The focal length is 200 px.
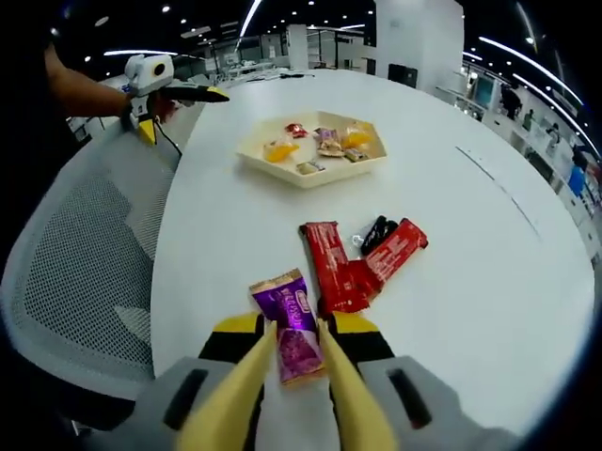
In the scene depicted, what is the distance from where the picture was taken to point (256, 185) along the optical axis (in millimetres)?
246

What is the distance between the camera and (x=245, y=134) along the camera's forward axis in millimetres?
362

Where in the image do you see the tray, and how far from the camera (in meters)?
(282, 174), 0.221 meters

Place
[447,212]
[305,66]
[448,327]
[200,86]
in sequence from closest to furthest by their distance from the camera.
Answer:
[448,327] < [447,212] < [200,86] < [305,66]

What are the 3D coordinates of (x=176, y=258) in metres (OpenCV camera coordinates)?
(-0.130, 0.033, 0.180)

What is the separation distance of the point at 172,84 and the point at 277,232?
0.352 m

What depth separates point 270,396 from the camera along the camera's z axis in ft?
0.328

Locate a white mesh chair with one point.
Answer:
(85, 254)

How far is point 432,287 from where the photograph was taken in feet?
0.465

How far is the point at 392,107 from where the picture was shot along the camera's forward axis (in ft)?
1.580

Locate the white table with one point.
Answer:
(489, 282)

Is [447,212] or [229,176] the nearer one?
[447,212]

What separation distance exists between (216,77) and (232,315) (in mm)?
7201

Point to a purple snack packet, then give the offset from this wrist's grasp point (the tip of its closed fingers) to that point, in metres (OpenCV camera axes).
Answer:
(293, 324), offset (-0.014, 0.012, -0.002)

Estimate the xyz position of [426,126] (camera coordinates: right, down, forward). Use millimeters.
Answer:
(335, -265, 388)

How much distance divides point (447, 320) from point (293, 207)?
193 millimetres

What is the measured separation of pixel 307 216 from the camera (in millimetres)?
206

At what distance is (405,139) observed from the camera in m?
0.325

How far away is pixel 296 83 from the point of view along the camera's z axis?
0.776m

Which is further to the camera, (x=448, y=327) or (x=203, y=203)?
(x=203, y=203)

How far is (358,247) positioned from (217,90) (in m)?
0.360
